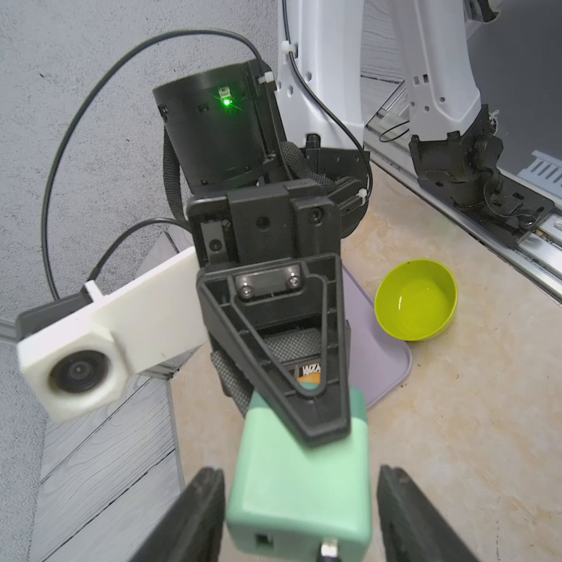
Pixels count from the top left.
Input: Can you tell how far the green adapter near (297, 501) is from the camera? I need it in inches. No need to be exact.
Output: It's about 3 inches away.
